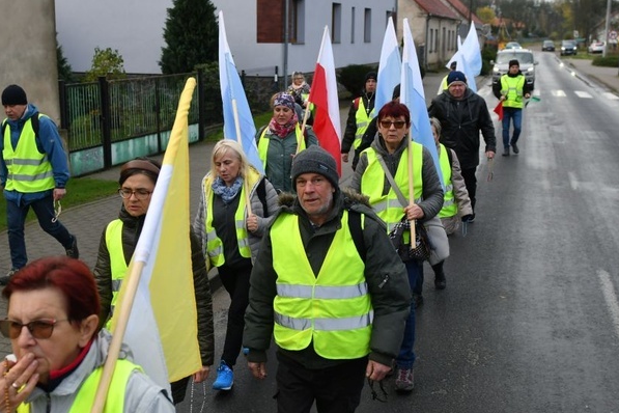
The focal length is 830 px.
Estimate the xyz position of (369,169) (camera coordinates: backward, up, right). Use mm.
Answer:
(-5975, 264, 431)

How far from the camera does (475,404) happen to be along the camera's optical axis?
5.60 m

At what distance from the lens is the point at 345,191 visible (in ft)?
13.8

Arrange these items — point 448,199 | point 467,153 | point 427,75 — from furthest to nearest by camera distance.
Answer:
point 427,75 > point 467,153 > point 448,199

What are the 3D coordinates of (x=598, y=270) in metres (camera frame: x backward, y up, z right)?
(-8.95, -0.68, 3.09)

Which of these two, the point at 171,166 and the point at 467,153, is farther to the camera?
the point at 467,153

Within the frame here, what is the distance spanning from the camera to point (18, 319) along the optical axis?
2.22 m

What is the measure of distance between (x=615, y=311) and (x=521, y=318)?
0.91 meters

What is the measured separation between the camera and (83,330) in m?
2.30

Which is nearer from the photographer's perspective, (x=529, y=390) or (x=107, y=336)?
(x=107, y=336)

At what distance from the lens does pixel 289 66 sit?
27.3m

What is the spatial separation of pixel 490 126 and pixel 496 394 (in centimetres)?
492

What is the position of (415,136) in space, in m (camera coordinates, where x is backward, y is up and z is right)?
(-7.07, 0.59, 0.90)

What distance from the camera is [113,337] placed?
235 cm

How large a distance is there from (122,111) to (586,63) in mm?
62342

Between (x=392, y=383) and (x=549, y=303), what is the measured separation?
2.54m

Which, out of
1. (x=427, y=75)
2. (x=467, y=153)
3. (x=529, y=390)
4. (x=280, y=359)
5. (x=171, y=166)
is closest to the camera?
(x=171, y=166)

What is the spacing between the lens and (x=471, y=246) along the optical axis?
9.98m

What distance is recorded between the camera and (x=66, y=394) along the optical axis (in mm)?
2234

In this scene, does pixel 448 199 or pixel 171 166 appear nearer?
pixel 171 166

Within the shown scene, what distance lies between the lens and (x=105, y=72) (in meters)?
20.7

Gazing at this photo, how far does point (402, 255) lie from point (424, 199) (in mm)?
428

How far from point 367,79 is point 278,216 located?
306 inches
